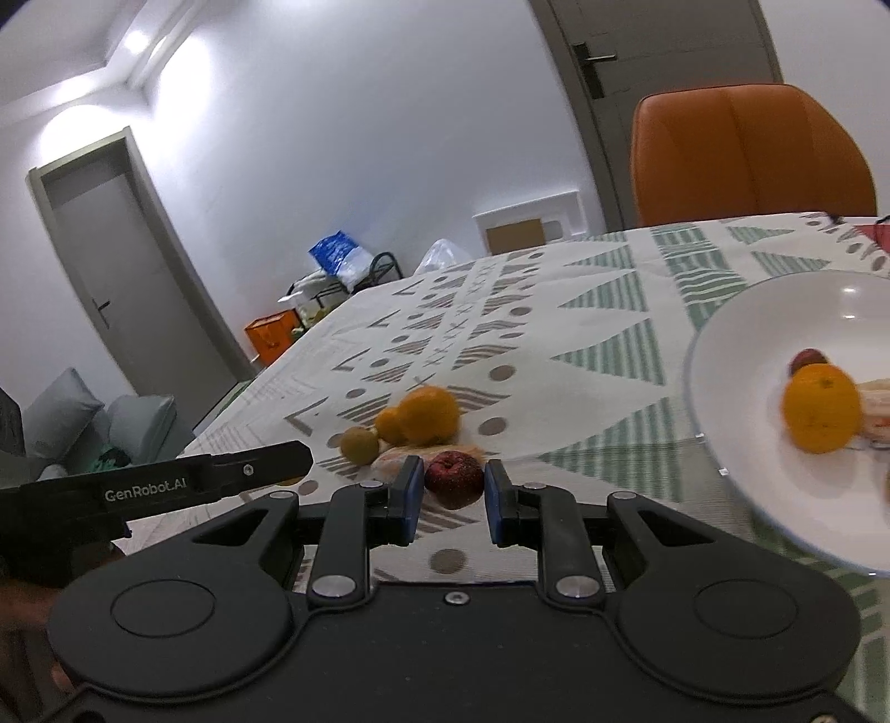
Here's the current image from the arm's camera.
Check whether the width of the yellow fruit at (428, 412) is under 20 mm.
No
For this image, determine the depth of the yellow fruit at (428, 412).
243 mm
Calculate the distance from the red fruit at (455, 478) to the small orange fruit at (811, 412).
150 mm
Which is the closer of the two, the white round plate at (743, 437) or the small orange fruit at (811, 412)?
The small orange fruit
